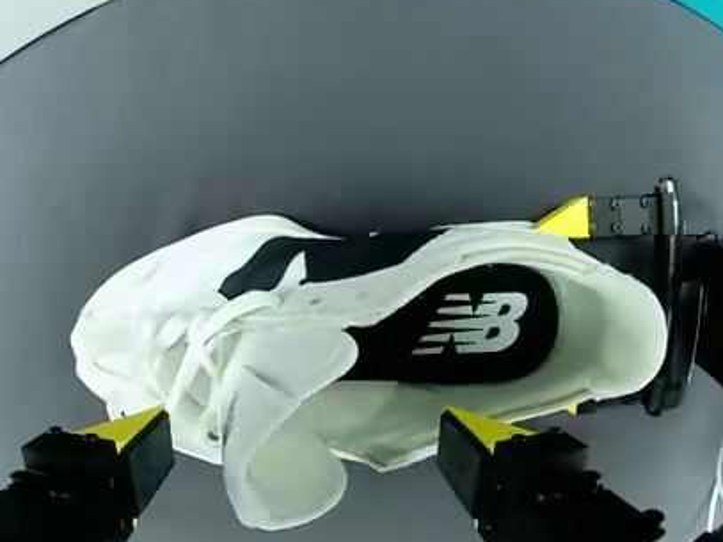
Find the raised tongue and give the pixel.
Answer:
(278, 461)

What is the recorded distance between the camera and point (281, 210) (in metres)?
0.21

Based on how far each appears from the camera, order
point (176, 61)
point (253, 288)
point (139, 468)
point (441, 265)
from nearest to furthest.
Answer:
point (139, 468)
point (441, 265)
point (253, 288)
point (176, 61)

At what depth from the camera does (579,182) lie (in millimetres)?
214

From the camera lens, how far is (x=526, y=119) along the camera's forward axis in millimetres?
209

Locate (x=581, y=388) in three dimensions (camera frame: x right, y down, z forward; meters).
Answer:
(0.097, 0.049, 0.137)

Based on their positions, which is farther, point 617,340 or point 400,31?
point 400,31

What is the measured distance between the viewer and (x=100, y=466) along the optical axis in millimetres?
57

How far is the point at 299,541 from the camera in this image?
23.4 cm

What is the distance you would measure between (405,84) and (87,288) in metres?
0.25

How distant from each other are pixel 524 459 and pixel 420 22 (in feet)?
0.78

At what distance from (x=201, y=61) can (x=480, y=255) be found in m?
0.20

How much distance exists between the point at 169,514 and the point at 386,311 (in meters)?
0.27

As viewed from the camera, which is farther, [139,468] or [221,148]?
[221,148]

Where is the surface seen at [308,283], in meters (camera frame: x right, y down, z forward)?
(-0.019, 0.004, 0.132)

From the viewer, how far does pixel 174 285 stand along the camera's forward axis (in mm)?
159

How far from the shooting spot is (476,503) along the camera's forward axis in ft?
0.26

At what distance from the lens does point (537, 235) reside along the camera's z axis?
0.15 meters
